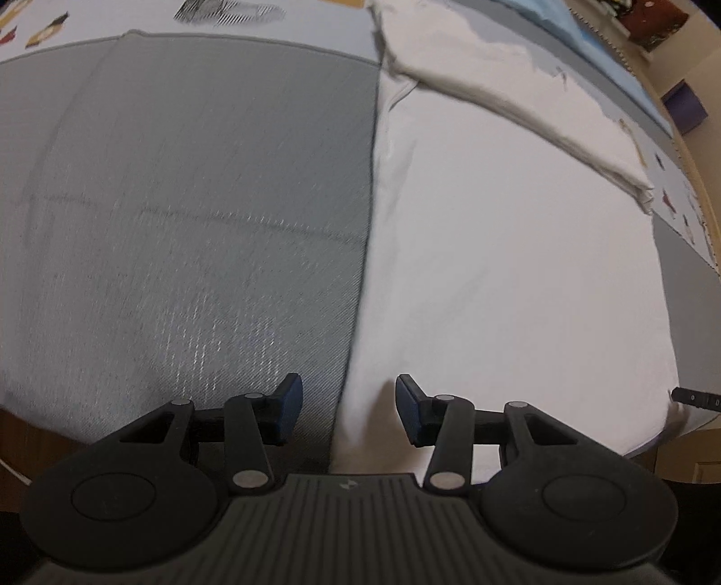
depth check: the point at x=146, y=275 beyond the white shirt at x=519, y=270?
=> No.
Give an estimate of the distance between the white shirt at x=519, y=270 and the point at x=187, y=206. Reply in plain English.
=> Around 23.2 centimeters.
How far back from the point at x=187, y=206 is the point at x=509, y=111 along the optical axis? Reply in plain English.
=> by 11.0 centimeters
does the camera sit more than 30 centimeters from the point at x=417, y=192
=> No.
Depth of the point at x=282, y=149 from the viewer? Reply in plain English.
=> Its depth is about 20.1 centimeters.
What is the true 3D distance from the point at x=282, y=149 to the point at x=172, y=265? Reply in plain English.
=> Looks like 10.2 centimeters.
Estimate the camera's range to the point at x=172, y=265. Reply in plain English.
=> Maybe 16.4 centimeters.
